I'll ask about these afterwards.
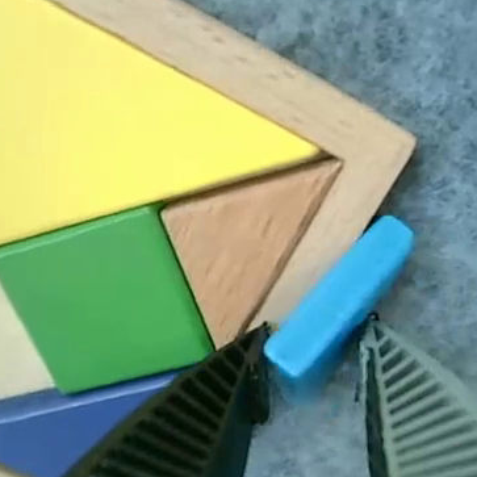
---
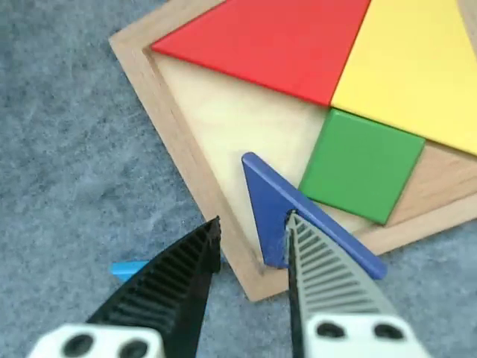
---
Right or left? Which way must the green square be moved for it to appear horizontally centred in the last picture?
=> left
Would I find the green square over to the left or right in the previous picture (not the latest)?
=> left
